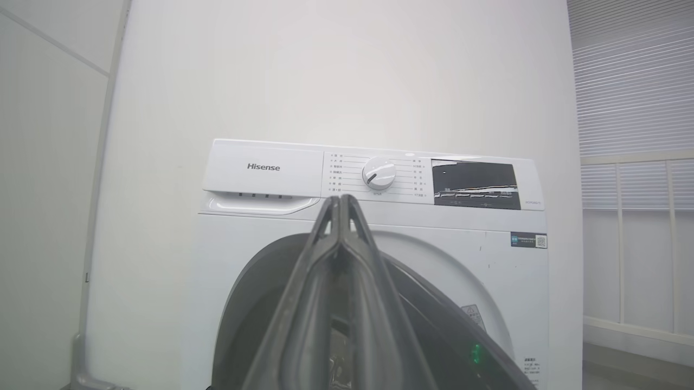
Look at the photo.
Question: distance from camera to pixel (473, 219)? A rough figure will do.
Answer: 0.46 m.

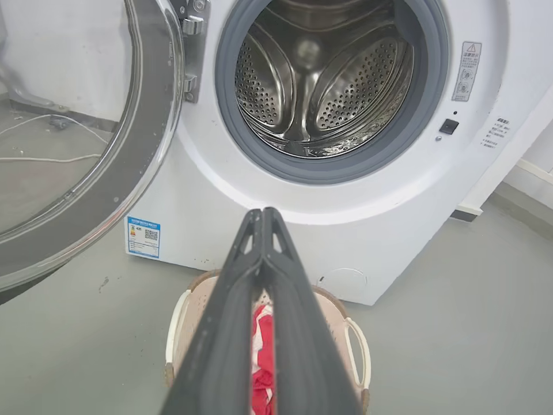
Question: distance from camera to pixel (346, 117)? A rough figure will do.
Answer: 0.81 m.

